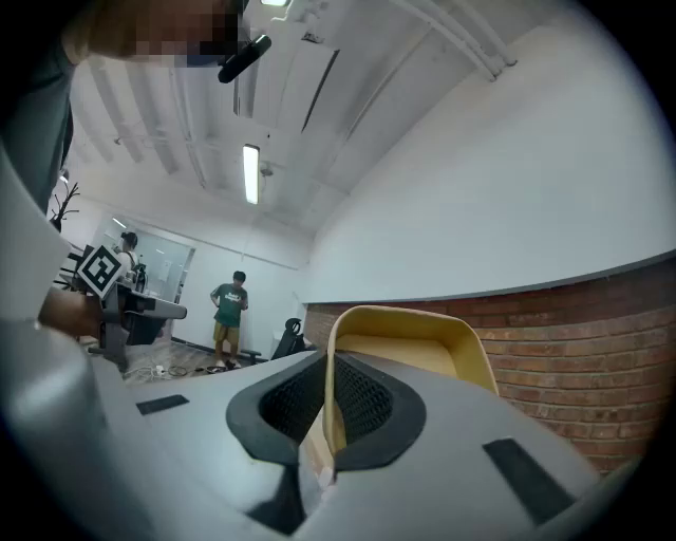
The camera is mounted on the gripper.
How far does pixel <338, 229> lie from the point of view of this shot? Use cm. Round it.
Pixel <338, 229> sits about 243 cm away.
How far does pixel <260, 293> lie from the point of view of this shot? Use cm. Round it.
Pixel <260, 293> sits about 317 cm away.
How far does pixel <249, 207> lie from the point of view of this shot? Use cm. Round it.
Pixel <249, 207> sits about 328 cm away.
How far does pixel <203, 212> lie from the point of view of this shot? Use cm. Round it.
Pixel <203, 212> sits about 281 cm away.
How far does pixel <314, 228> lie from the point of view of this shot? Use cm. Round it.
Pixel <314, 228> sits about 367 cm away.
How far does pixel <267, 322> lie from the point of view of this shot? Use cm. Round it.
Pixel <267, 322> sits about 312 cm away.
